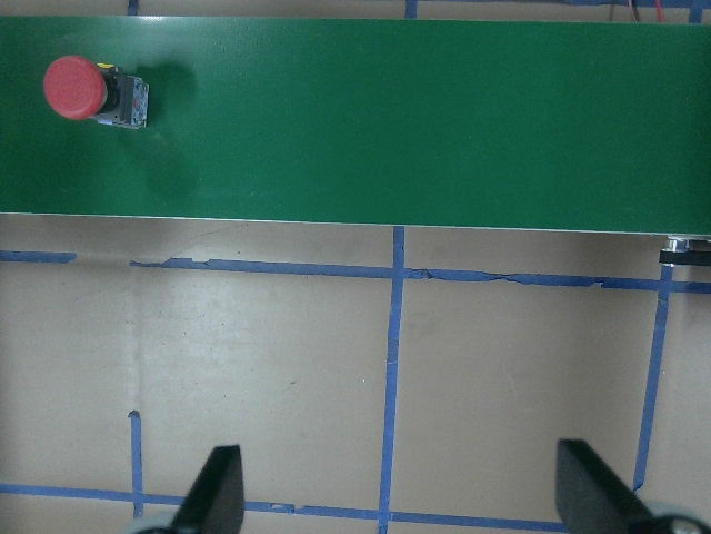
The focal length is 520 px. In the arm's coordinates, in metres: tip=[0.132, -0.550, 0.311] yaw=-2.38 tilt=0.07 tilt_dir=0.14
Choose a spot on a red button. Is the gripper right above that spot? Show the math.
Red button: at (74, 86)
Where the gripper would land: (390, 305)
Offset right in the image ≈ -0.201 m
Offset up in the image ≈ 0.166 m
Image right, in the arm's axes = (cos(yaw), sin(yaw)) = (cos(-2.38), sin(-2.38)) = (-0.724, -0.690)
Image up, in the arm's axes = (-sin(yaw), cos(yaw)) = (0.690, -0.724)
Move = offset right · image right + offset up · image up = -0.201 · (-0.724, -0.690) + 0.166 · (0.690, -0.724) = (0.260, 0.019) m
Target = tip + move = (0.132, -0.550) + (0.260, 0.019) = (0.392, -0.531) m
Distance to move = √(0.260² + 0.019²) = 0.261 m
Lined up (within 0.02 m)? 0.261 ≥ 0.02, so no
